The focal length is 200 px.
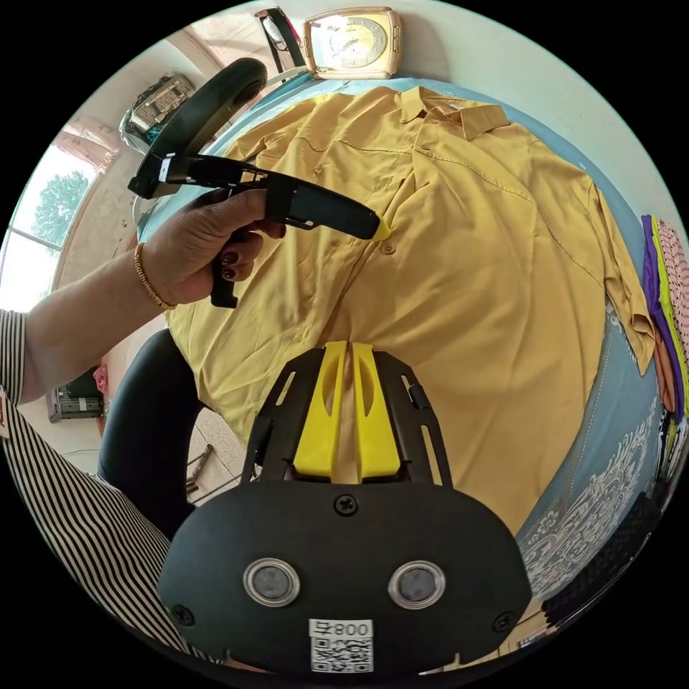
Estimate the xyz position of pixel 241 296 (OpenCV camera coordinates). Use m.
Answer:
(-0.113, -0.059, 0.203)

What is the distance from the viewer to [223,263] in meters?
0.13

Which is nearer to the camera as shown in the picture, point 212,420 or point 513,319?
point 513,319

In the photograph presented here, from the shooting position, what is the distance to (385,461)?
0.201 feet

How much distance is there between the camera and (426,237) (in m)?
0.17

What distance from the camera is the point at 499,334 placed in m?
0.14

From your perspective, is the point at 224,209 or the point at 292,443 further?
the point at 224,209

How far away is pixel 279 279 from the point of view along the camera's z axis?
7.66 inches

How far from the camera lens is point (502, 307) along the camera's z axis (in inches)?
5.66

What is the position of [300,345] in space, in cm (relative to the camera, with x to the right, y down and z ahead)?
(-3.9, -0.4, 18.0)

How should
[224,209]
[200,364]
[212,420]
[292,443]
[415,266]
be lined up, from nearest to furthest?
[292,443]
[224,209]
[415,266]
[200,364]
[212,420]

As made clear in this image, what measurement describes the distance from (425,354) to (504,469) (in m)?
0.13

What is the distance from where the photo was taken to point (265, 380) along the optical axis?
0.604 ft

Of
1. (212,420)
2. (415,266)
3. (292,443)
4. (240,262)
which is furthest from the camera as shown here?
(212,420)

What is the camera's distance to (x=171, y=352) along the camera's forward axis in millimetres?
238

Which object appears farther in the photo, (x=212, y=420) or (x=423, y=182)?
(x=212, y=420)

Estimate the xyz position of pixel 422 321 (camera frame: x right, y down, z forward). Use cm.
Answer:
(6.6, -2.3, 16.0)

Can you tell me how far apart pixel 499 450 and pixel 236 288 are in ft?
1.02

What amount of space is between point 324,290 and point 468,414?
0.541 ft

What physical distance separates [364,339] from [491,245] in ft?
0.52

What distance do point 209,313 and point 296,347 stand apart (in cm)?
13.3

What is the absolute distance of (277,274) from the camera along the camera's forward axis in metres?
0.20

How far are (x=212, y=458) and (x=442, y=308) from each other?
109.8 cm
